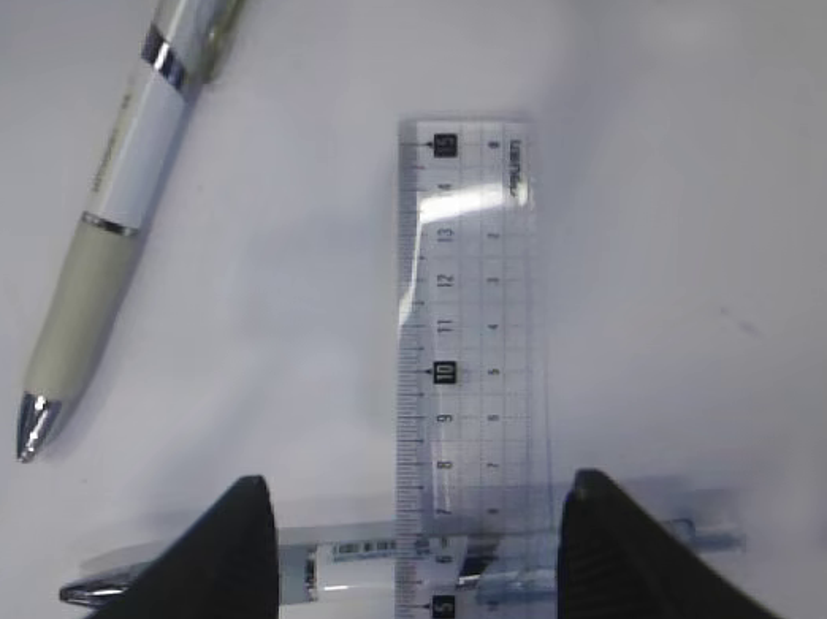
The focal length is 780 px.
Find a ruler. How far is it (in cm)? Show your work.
Location: (474, 497)
Edges: (396, 431), (545, 432)
Size in the image = √((545 - 396)² + (432 - 431)²) = 149 px
Real size ≈ 3.4 cm
Distance = focal length × real size / size in the image = 780 × 3.4 / 149 = 17.8 cm
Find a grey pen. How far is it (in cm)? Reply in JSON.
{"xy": [186, 45], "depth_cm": 16.0}
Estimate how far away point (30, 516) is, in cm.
17.7
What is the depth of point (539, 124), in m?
0.172
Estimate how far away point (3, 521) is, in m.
0.177
